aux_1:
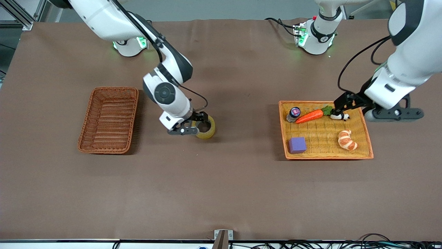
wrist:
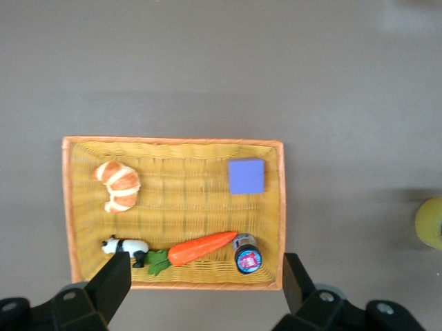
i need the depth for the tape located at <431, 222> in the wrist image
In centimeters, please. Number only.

53.6

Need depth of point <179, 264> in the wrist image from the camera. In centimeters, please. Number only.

52.3

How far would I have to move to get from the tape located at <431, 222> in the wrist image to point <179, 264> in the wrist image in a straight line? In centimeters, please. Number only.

51.5

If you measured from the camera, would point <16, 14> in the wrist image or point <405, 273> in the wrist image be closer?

point <16, 14> in the wrist image

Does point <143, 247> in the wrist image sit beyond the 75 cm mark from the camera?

no

